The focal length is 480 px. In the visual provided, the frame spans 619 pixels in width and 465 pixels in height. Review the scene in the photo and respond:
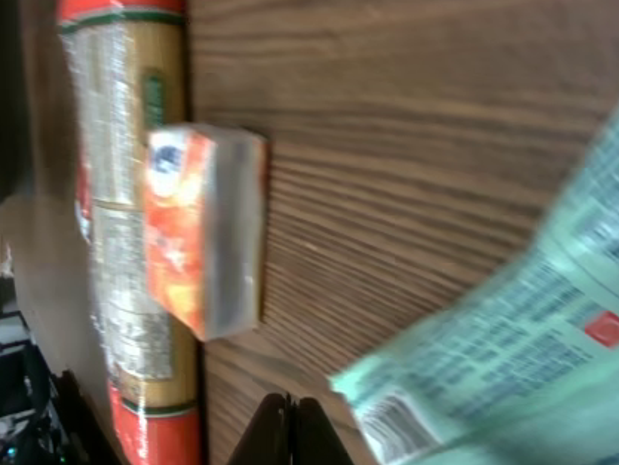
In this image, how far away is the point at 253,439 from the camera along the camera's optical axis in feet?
0.237

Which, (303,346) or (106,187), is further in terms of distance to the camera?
(106,187)

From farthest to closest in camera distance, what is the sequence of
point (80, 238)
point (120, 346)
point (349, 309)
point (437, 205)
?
point (80, 238), point (120, 346), point (349, 309), point (437, 205)

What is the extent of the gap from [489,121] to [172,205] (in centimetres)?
10.9

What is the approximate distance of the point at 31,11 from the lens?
0.446 meters

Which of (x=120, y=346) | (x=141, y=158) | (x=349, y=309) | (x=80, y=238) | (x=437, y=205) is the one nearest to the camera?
(x=437, y=205)

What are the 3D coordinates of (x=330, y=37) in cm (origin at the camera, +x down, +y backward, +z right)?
(-5.7, -14.2, 0.6)

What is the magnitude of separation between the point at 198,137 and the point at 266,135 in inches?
0.98

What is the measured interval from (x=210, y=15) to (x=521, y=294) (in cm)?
15.9

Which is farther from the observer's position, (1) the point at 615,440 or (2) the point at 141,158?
(2) the point at 141,158

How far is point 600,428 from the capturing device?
9.3 cm

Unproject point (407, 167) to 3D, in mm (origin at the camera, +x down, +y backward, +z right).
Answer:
(-17, -125, 25)

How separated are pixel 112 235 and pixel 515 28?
18.7 centimetres

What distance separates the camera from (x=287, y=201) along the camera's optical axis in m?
0.167

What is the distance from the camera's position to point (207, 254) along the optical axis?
16.9cm

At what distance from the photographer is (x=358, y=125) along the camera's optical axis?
137 mm

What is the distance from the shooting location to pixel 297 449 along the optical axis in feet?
0.229

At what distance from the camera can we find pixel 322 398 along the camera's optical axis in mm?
165

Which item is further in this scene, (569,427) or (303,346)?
(303,346)

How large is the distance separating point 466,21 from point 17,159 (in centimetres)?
56.5

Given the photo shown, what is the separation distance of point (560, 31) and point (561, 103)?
0.013 meters

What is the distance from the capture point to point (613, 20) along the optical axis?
0.086 meters

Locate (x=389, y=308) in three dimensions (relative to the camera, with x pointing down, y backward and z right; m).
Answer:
(0.021, -0.136, 0.022)
